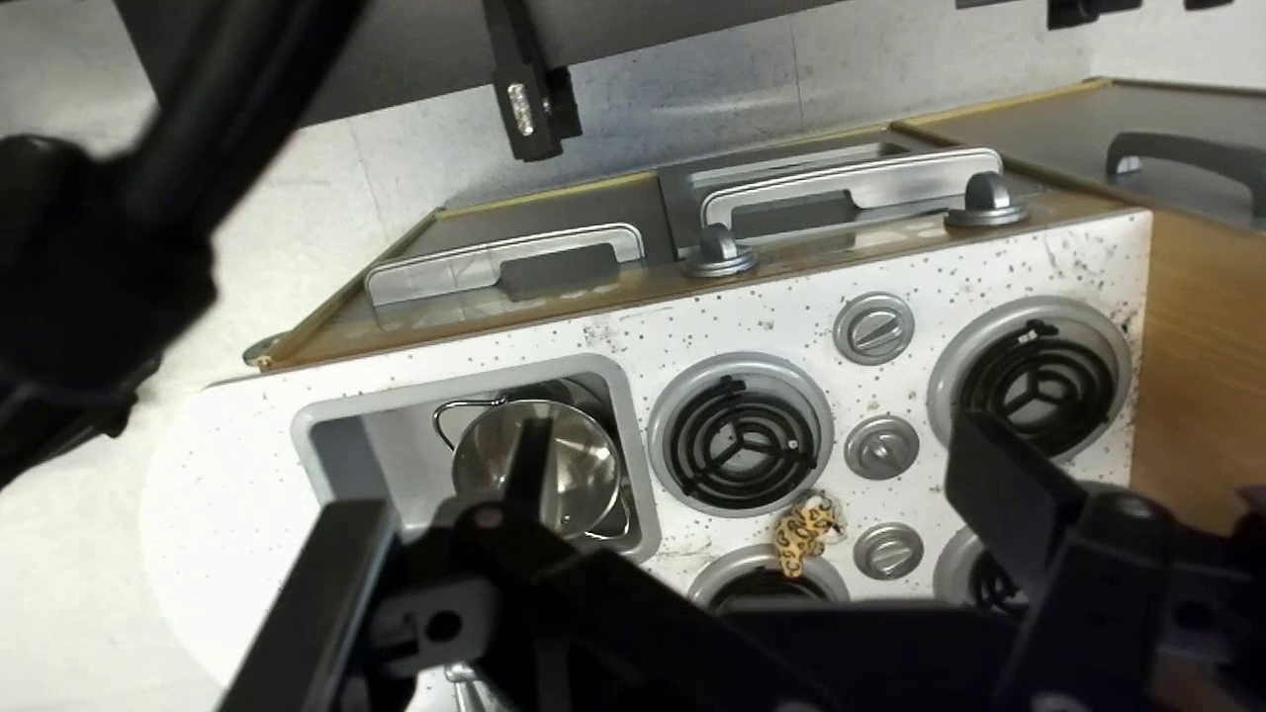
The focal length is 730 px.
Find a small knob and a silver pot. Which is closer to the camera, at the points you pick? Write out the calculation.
Small knob: at (885, 550), depth ≈ 54.8 cm
Silver pot: at (590, 495), depth ≈ 12.8 cm
Depths: 12.8 < 54.8
Closer to the camera: silver pot
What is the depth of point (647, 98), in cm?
95.1
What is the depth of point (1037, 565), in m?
0.131
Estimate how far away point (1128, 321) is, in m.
0.455
